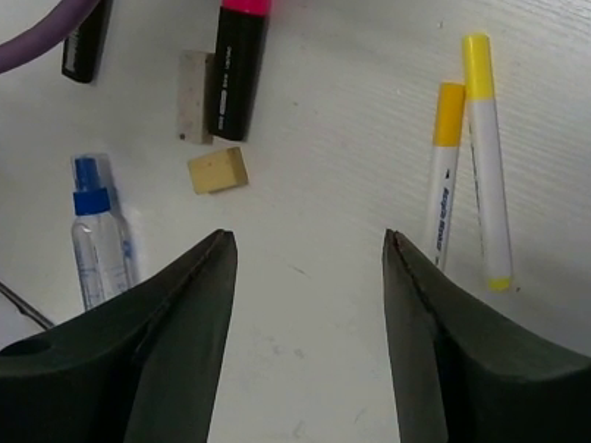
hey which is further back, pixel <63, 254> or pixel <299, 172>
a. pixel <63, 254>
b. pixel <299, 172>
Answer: a
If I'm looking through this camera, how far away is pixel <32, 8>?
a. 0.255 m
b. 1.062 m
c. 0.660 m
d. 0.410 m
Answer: d
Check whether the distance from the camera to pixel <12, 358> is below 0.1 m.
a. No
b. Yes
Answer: b
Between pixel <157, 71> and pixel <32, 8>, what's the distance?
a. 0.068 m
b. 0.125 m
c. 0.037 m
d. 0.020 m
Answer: b
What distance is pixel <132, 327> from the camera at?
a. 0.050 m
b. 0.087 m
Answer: b
